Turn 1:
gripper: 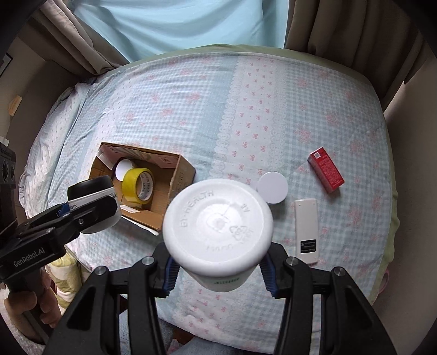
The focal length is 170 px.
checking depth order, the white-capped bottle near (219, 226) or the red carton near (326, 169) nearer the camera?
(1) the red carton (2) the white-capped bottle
2
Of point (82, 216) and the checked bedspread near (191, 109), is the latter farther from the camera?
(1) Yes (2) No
1
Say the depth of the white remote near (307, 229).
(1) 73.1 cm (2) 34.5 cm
2
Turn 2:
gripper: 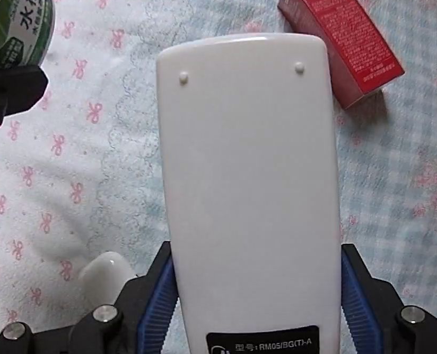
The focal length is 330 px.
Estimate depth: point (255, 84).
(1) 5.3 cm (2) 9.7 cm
2
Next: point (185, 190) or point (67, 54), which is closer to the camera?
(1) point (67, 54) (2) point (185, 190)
2
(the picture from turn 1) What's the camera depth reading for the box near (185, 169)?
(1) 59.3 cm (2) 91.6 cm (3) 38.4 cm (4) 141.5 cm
3
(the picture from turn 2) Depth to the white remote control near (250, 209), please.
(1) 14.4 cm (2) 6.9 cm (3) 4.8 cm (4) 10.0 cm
4
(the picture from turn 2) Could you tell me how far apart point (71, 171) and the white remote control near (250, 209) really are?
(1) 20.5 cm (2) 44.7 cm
1
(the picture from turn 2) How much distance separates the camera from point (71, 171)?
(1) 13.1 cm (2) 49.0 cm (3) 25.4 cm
3
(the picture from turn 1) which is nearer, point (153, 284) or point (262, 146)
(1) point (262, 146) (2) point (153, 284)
2
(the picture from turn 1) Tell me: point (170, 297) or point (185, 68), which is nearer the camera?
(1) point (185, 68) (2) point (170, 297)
2
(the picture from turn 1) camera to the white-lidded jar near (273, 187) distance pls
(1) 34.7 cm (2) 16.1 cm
1
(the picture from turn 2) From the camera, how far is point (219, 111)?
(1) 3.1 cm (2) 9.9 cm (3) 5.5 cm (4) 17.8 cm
2
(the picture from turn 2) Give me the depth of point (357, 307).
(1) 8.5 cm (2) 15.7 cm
1
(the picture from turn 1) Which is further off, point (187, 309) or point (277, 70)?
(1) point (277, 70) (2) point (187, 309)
1
